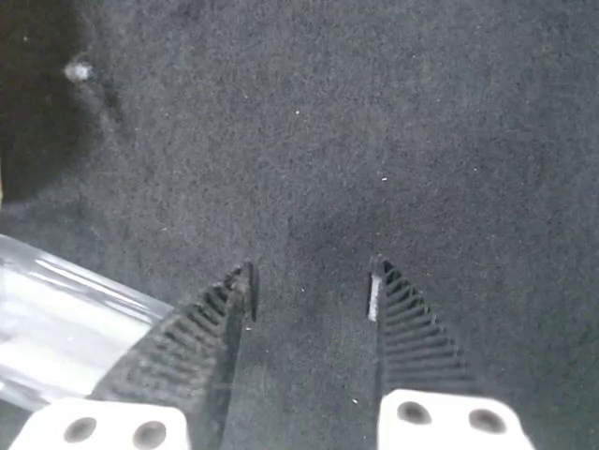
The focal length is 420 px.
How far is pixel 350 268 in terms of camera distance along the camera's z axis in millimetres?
154

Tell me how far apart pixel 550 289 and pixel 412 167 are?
69mm

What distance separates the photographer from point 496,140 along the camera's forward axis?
0.493 feet

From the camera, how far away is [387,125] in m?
0.149

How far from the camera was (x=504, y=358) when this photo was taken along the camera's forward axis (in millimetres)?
159

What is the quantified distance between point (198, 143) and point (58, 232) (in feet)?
0.199

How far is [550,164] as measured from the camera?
15.2 centimetres

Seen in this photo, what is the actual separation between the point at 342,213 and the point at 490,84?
0.068 metres

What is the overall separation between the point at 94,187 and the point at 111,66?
0.136 ft

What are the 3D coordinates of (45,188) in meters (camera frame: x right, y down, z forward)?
(-0.088, -0.011, 0.151)

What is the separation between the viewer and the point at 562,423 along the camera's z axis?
161mm

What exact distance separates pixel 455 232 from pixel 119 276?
0.123m

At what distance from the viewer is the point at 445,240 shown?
0.506 ft

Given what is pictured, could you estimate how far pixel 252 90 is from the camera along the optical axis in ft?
0.479

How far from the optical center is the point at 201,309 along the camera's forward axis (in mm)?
108

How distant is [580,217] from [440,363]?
3.98 inches

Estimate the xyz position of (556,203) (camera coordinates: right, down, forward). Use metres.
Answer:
(0.094, -0.005, 0.153)

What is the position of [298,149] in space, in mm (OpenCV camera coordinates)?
(1, -24, 149)
